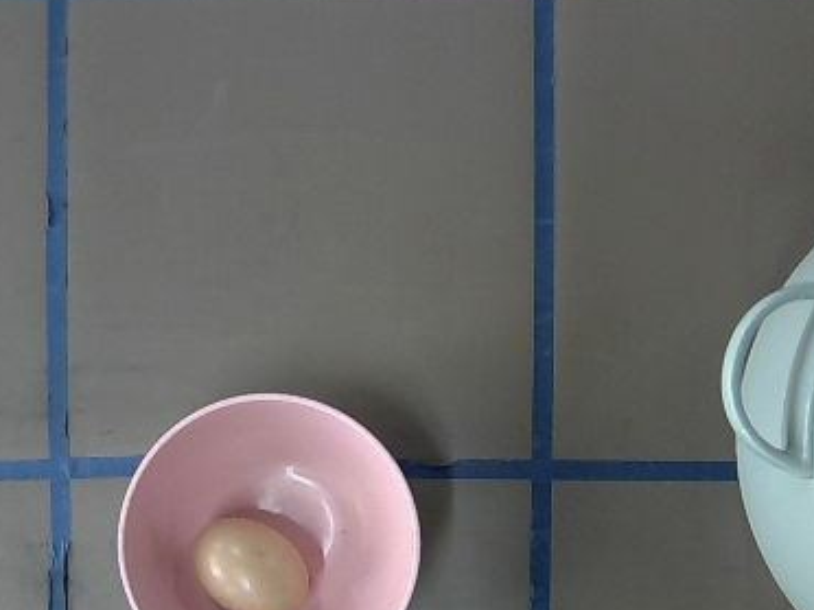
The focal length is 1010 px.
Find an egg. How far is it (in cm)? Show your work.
Position in the image: (254, 565)
Endpoints: (217, 604), (285, 536)
Apparent span = √((285 - 217)² + (604 - 536)²) = 96 px
Real span ≈ 4.6 cm
Distance from the camera = focal length × real span / apparent span = 1010 × 4.6 / 96 = 48.4 cm
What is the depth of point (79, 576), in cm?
51.0
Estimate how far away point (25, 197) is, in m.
0.506
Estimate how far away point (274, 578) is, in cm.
46.7
